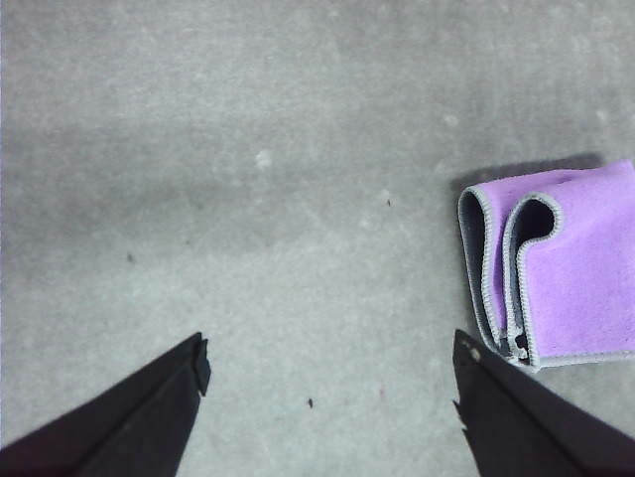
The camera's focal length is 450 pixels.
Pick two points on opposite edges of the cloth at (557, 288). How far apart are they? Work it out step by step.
Actual size ≈ 12.3 cm
Opposite edges: (544, 172), (566, 363)
Size in the image = √((566 − 544)² + (363 − 172)²) = 192 px
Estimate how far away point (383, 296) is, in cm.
27.3
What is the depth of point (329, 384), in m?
0.260
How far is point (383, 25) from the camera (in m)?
0.283
